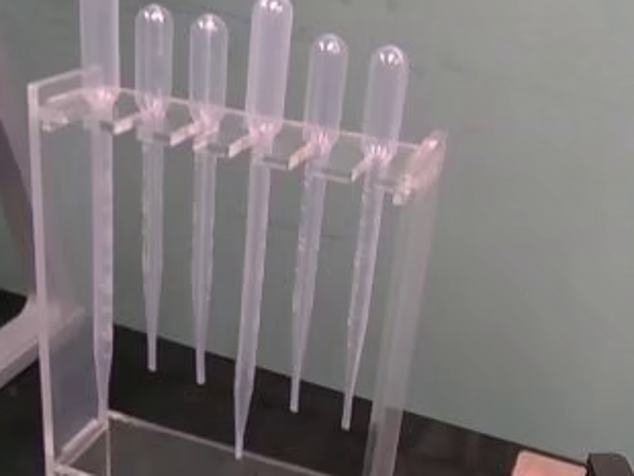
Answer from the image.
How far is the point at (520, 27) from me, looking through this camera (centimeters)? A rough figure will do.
That's 56 cm.
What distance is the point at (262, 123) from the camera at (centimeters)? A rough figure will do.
29 cm from the camera.
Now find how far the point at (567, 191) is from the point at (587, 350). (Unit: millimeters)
Roughly 140 mm in a straight line.
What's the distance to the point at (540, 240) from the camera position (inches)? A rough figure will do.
Close to 25 in.
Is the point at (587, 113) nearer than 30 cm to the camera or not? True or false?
False.
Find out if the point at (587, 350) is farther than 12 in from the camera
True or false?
True.
